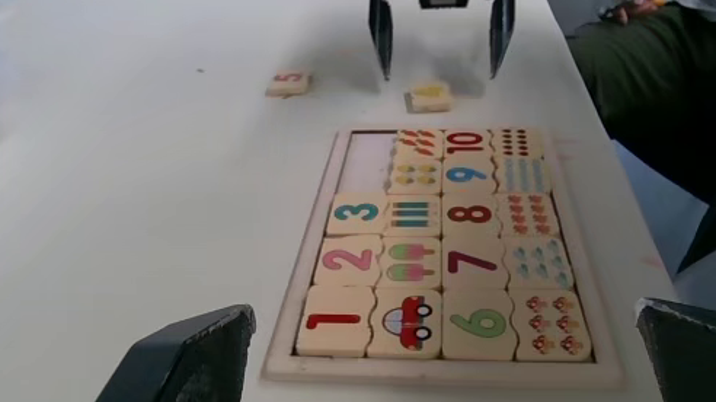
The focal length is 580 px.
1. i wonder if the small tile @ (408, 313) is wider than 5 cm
no
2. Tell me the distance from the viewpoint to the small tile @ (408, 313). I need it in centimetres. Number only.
23.5
